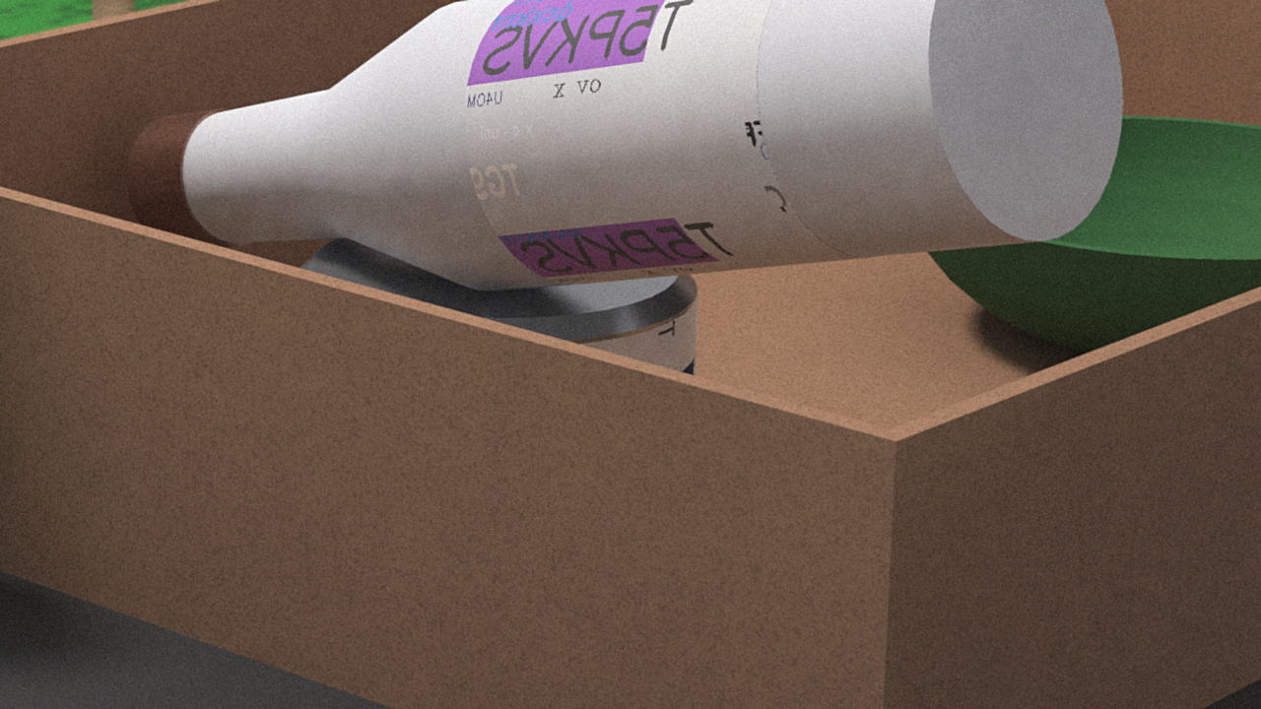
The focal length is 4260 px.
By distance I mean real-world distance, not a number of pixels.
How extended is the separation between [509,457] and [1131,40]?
41.6 centimetres

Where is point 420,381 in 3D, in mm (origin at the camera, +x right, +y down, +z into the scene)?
(-36, 5, 736)

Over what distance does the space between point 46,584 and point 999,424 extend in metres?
0.210

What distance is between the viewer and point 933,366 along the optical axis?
95.2 centimetres

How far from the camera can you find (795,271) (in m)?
1.022

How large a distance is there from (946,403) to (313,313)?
0.217 meters

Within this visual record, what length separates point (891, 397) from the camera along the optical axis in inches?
36.60

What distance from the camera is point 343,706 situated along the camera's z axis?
0.758 m

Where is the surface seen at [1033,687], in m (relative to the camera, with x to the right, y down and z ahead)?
(0.068, 0.056, 0.721)

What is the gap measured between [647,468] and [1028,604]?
68mm

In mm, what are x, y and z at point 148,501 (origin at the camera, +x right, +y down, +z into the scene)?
(-89, 27, 788)

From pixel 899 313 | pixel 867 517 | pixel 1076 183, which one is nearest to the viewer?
pixel 867 517

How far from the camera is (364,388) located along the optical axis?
74.6 cm

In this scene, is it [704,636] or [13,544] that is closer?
[704,636]

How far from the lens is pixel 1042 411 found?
705 millimetres

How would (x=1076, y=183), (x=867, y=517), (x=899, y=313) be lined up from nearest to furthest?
(x=867, y=517) < (x=1076, y=183) < (x=899, y=313)

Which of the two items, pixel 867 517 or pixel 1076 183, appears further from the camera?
pixel 1076 183

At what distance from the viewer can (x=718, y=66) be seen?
2.604 feet

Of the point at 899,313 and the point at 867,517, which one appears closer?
the point at 867,517

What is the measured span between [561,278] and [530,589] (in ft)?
0.434

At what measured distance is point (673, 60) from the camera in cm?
80.2

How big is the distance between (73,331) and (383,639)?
8.8 cm

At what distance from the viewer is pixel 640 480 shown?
70.9 cm
